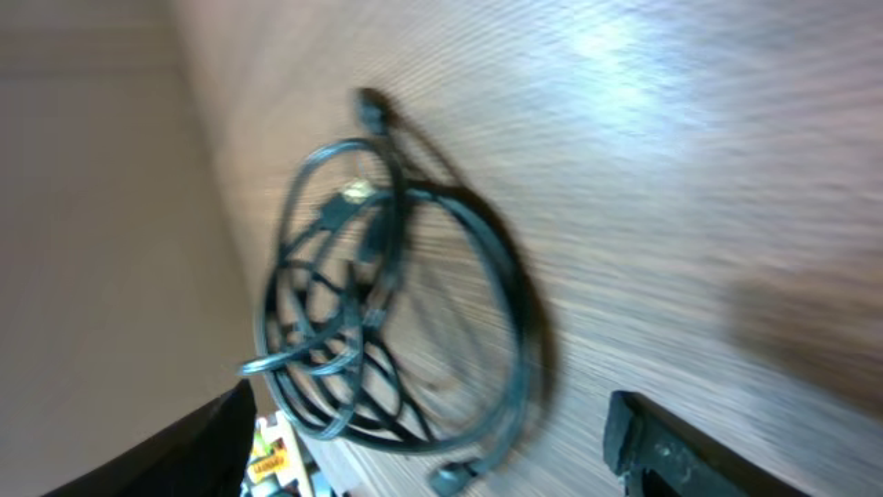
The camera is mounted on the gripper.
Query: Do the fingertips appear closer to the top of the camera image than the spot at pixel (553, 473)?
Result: yes
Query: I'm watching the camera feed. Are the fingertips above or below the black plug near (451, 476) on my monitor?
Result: above
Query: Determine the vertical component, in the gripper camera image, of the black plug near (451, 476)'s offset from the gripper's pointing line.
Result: down 3.9 inches
